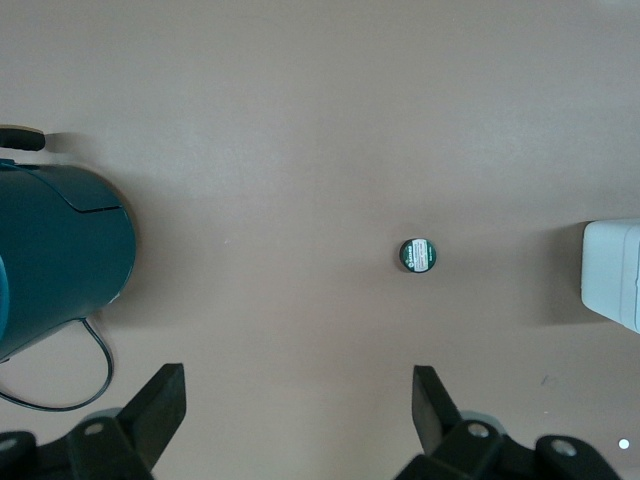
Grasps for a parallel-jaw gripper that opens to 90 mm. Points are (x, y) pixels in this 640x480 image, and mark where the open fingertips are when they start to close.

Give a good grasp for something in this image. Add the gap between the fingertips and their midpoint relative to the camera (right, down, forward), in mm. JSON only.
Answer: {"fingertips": [[403, 273], [431, 235]], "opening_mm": 72, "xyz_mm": [146, 16, 603]}

